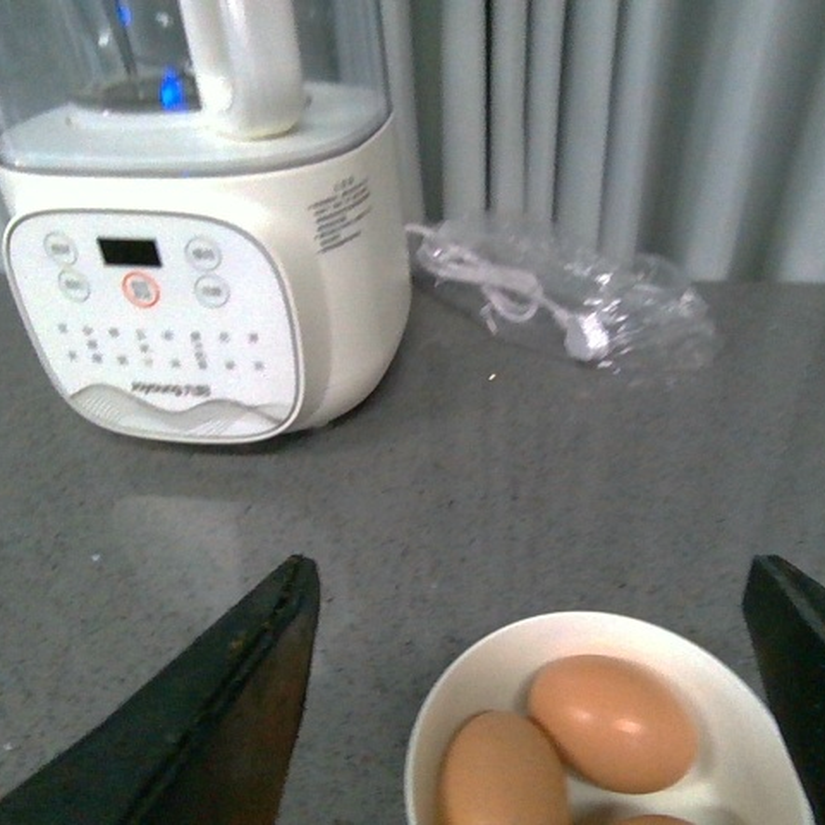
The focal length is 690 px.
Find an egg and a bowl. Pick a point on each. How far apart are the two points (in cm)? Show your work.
Egg: pixel (619, 726), depth: about 22.5 cm
Bowl: pixel (714, 791), depth: about 23.3 cm
Offset in the image plane: about 4.4 cm
Depth offset = 23.3 - 22.5 = 0.8 cm
Distance = sqrt(offset in the image plane^2 + depth offset^2) = sqrt(4.4^2 + 0.8^2) = 4.5 cm
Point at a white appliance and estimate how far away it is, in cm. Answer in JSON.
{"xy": [207, 248], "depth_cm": 32.0}
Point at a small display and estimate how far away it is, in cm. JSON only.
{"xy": [117, 250], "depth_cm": 32.6}
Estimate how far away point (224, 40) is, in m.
0.293
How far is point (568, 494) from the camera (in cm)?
37.8
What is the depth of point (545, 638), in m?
0.249
